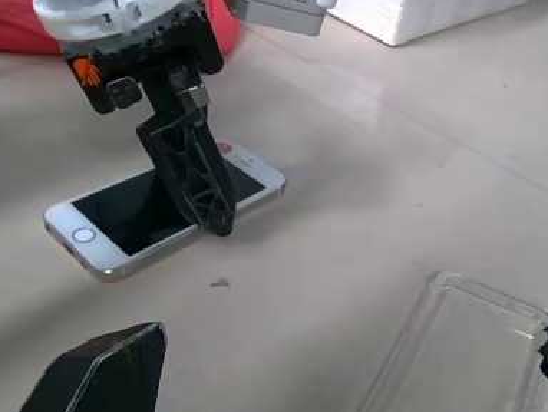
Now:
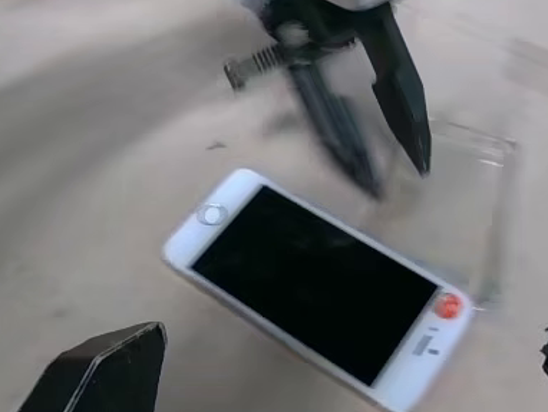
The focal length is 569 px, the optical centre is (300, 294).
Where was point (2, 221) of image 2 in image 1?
out of view
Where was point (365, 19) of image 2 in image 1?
moved
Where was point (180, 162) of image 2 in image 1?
[176, 298]
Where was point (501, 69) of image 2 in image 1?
out of view
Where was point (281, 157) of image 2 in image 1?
[288, 303]
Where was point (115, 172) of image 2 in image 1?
[105, 303]
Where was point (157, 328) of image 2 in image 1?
on the gripper
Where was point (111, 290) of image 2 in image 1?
out of view
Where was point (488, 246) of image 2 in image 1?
out of view
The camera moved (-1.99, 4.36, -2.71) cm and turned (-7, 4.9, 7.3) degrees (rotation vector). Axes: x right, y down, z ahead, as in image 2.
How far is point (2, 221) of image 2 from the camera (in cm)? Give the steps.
In image 1: out of view, so can't triangulate
Depth: about 24.0 cm
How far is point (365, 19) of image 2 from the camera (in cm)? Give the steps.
In image 1: it moved, so can't triangulate
Depth: about 24.7 cm
